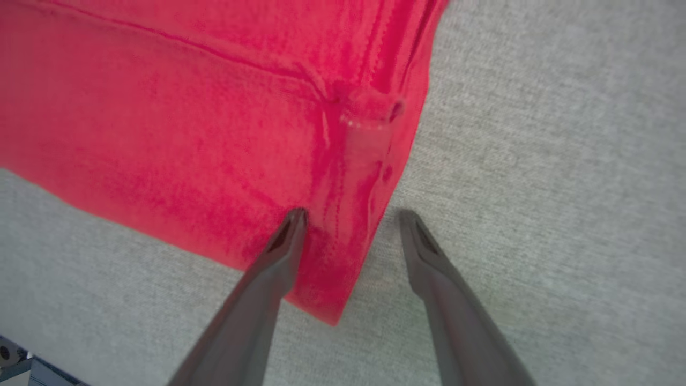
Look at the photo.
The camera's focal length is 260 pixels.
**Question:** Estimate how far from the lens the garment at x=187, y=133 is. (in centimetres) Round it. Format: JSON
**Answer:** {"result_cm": 10}

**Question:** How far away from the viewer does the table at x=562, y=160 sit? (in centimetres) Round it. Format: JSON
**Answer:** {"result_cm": 8}

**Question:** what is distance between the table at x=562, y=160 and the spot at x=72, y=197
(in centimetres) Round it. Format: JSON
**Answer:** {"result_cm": 19}

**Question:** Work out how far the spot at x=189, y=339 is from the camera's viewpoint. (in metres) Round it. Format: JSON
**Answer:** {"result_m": 0.12}

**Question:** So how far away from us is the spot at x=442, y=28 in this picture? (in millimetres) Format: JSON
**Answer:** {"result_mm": 83}

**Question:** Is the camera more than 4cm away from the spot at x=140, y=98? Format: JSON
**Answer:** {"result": true}

